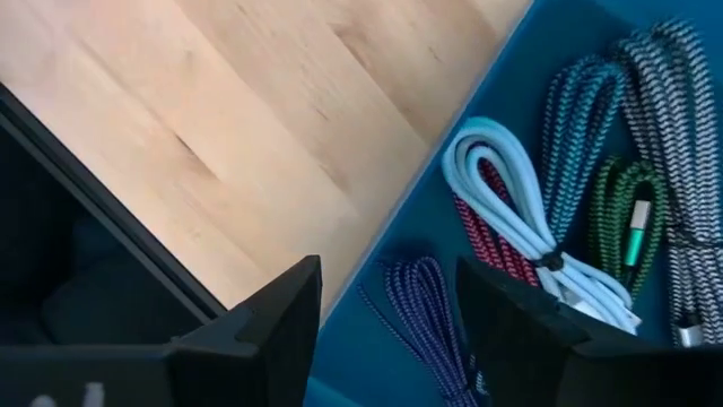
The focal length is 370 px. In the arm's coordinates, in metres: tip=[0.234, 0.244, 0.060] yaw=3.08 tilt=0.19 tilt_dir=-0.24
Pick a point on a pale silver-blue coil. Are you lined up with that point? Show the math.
Pale silver-blue coil: pixel (514, 209)
Spot straight below the gripper: (409, 198)
Offset right in the image ≈ 0.043 m
Offset up in the image ≈ 0.005 m, ignoring height (the point only appears below the landing spot because of the viewpoint)
Image right, in the arm's axes = (cos(yaw), sin(yaw)) = (cos(3.08), sin(3.08)) = (-0.998, 0.062)
Image up, in the arm's axes = (-sin(yaw), cos(yaw)) = (-0.062, -0.998)
Move = offset right × image right + offset up × image up = 0.043 × (-0.998, 0.062) + 0.005 × (-0.062, -0.998) = (-0.043, -0.002) m
Target = tip + move = (0.234, 0.244) + (-0.043, -0.002) = (0.191, 0.242) m
Distance to move = √((-0.043)² + (-0.002)²) = 0.043 m
Lined up (within 0.02 m)? 0.043 ≥ 0.02, so no
